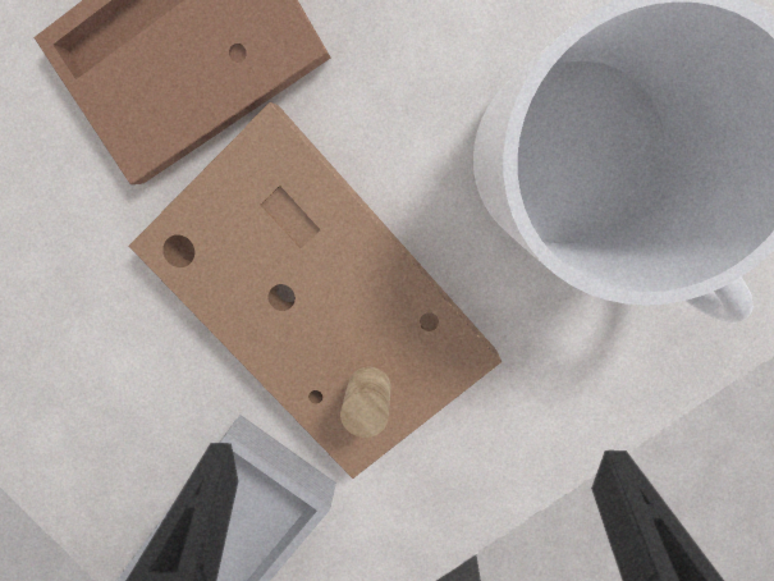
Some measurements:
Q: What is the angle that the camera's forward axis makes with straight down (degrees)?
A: 12 deg
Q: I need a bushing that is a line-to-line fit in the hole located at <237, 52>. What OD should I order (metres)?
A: 0.009 metres
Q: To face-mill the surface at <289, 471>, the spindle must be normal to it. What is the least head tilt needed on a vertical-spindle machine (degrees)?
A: 89 deg
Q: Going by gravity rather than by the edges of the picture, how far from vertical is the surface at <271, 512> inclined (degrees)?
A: 90 deg
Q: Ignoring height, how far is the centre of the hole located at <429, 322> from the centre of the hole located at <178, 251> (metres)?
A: 0.133 metres
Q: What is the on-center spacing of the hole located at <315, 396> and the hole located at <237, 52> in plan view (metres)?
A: 0.176 metres
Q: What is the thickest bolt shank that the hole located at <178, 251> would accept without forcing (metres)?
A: 0.017 metres
